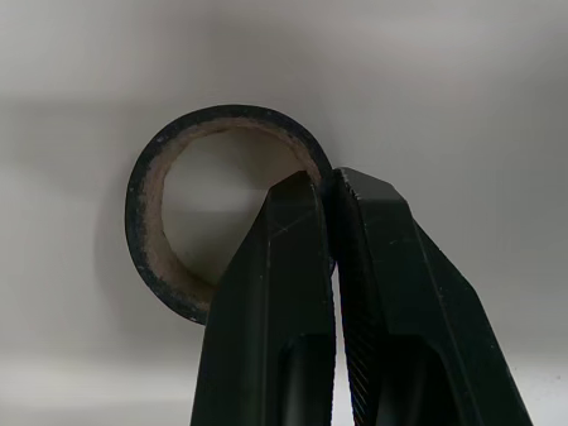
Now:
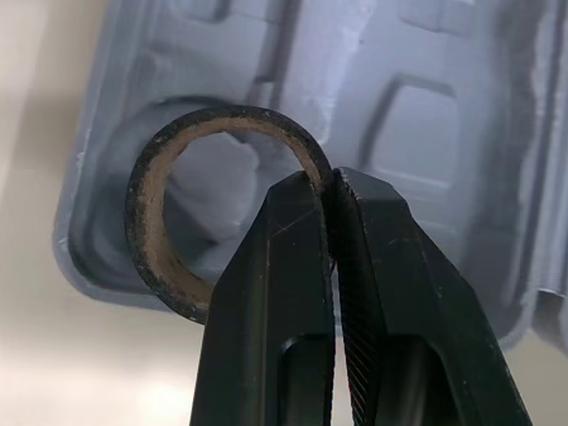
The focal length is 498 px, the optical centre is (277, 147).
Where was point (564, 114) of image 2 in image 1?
out of view
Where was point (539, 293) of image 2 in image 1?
out of view
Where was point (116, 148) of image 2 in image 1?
moved
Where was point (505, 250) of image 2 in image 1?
out of view
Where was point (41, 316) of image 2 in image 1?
out of view
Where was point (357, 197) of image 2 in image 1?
on the gripper
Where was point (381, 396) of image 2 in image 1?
on the gripper
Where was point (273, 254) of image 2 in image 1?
on the gripper
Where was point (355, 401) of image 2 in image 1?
on the gripper
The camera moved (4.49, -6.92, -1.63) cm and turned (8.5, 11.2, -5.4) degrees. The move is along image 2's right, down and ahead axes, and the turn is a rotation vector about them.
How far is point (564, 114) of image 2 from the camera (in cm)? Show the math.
Match in image 1: out of view, so can't triangulate
Depth by eye ≈ 13.5 cm
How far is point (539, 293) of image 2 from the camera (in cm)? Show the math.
Match in image 1: out of view, so can't triangulate
Depth by eye ≈ 13.3 cm
